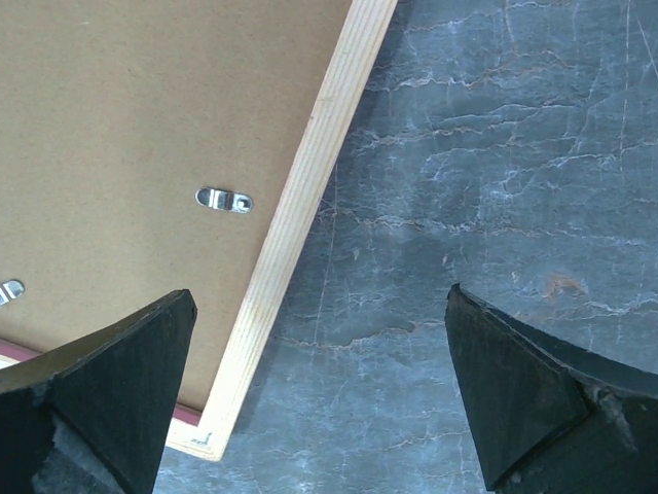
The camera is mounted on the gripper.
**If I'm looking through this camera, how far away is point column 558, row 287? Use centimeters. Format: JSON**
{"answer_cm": 20.1}

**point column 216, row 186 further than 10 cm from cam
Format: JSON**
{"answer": true}

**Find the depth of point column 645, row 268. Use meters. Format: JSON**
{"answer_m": 0.198}

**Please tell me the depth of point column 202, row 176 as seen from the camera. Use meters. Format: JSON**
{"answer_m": 0.189}

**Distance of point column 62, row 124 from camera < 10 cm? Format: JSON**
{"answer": false}

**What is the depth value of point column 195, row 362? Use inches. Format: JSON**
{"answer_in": 7.9}

